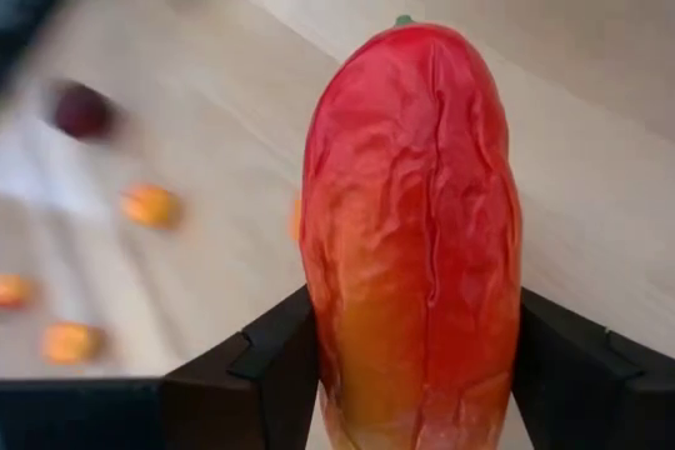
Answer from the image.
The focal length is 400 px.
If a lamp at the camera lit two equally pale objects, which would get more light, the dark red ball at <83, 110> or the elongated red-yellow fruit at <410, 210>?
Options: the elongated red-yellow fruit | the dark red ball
the elongated red-yellow fruit
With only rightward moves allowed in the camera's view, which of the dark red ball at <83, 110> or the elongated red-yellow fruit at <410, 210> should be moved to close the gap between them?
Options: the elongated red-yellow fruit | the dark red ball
the dark red ball
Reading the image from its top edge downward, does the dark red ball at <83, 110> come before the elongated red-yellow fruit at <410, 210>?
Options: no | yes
yes
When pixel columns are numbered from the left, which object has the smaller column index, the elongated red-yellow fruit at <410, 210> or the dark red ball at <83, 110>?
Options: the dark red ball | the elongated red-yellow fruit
the dark red ball
